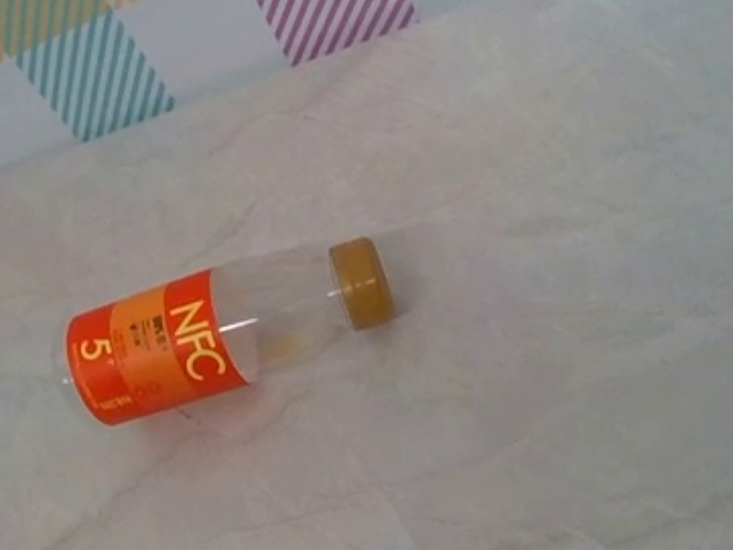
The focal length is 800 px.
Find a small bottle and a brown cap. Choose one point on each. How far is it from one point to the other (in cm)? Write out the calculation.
Small bottle: at (197, 337), depth: about 35.5 cm
Brown cap: at (354, 260), depth: about 35.3 cm
Offset in the image plane: about 7.7 cm
Depth offset = 35.5 - 35.3 = 0.2 cm
Total distance = sqrt(offset in the image plane^2 + depth offset^2) = sqrt(7.7^2 + 0.2^2) = 7.7 cm
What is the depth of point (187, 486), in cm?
38.3
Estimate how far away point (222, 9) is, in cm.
49.9
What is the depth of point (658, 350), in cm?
31.0
